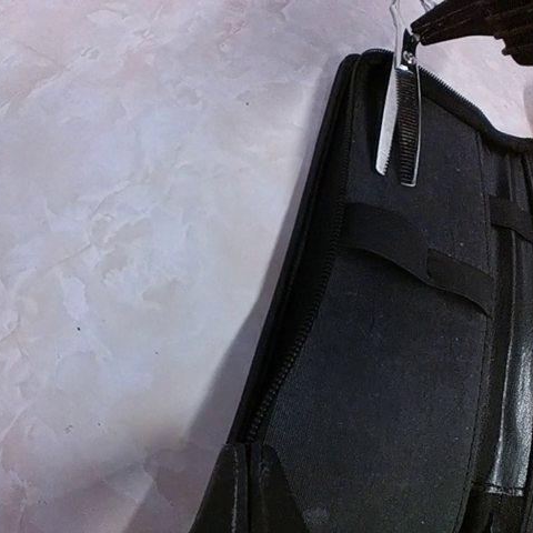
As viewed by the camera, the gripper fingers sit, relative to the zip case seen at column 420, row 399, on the left.
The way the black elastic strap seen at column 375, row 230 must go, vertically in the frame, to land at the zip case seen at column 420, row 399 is down.
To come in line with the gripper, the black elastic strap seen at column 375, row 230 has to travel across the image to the left.
